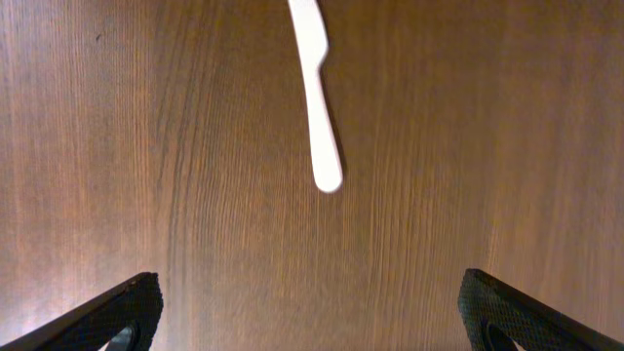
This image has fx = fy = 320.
Query: fingertips to the white plastic utensil, forward component along the tool axis only in centimeters?
Result: 19.5 cm.
Query: Please tell me if, in the camera image, the end effector must shift up or down to be aimed at the white plastic utensil.
Result: Up.
